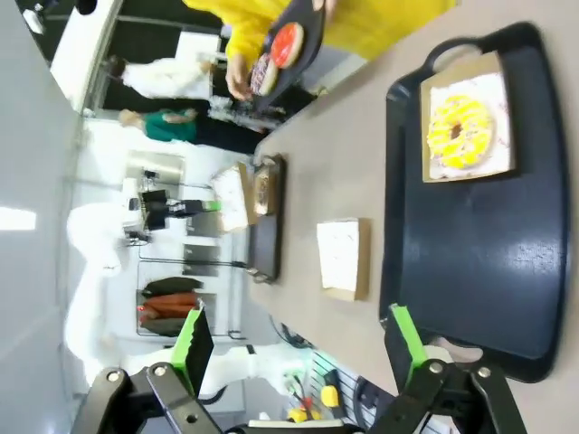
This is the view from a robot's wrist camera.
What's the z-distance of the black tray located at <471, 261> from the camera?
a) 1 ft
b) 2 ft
a
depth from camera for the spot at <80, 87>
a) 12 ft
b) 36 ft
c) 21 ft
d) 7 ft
a
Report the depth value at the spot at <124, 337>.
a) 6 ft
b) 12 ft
b
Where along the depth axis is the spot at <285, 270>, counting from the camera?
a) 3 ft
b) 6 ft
a
